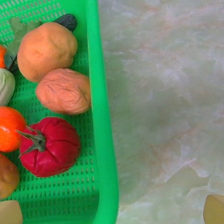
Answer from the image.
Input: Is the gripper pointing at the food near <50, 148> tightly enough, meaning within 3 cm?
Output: No
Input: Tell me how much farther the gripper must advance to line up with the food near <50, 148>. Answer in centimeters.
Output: 13
